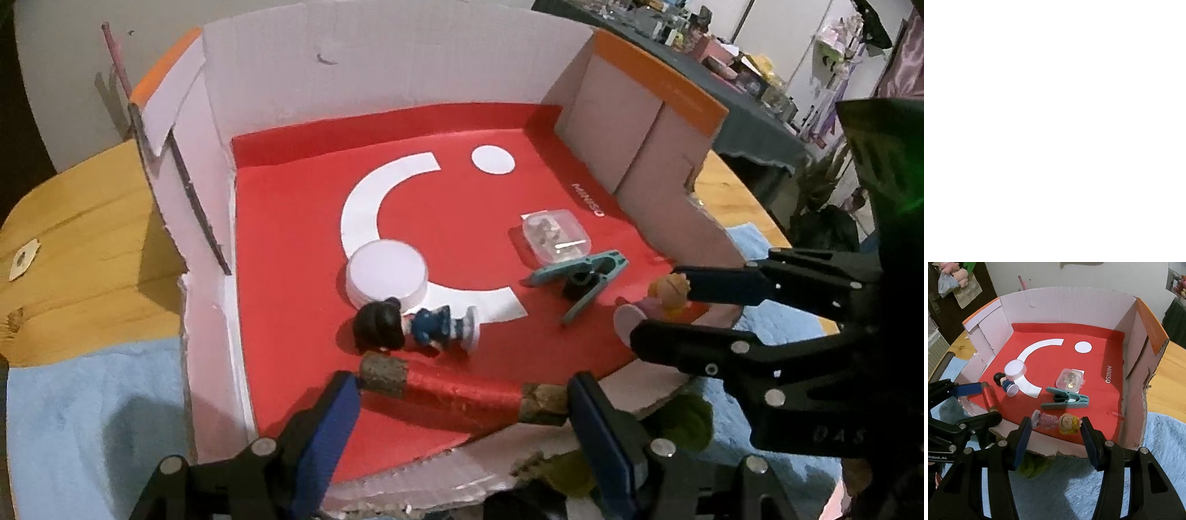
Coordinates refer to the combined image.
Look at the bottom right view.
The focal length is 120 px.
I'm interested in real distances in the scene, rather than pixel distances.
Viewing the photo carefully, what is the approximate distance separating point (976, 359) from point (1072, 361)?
18.6 cm

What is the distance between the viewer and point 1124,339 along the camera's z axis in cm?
19.7

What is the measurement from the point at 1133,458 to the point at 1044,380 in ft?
0.529

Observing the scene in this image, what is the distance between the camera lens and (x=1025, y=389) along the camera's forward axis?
188 mm

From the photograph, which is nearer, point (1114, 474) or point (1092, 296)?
point (1114, 474)

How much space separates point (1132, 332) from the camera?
167 millimetres

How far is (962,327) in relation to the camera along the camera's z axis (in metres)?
0.819

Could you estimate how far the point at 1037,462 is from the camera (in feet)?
0.349

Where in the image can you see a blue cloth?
[1171,445]

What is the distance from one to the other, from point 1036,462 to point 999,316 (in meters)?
0.285

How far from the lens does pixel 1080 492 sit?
0.364 feet

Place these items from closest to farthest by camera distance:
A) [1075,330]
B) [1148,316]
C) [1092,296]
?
[1148,316], [1092,296], [1075,330]

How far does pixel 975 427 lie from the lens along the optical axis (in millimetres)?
100

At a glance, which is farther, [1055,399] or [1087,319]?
[1087,319]

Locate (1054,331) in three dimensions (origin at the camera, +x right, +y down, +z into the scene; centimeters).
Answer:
(-0.4, -12.9, 24.5)

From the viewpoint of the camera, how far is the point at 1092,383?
0.178 metres

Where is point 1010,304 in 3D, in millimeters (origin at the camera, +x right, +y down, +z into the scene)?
(-102, -190, 206)

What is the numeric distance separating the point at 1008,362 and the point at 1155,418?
11.00 inches
